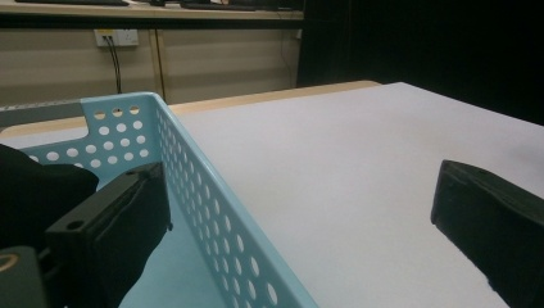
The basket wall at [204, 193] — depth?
Its depth is about 174 mm.
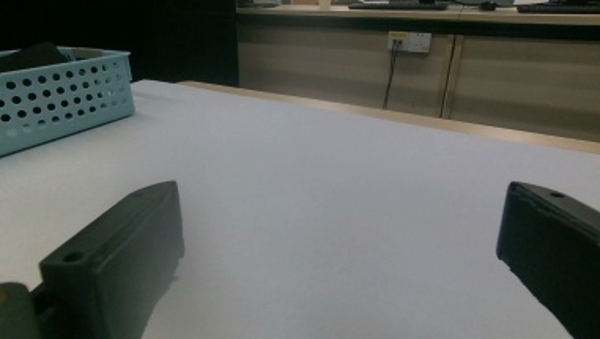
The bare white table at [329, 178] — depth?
Its depth is about 320 mm.
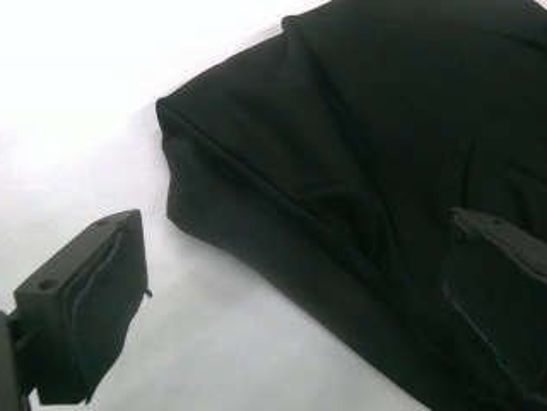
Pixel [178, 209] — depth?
Its depth is about 147 mm.
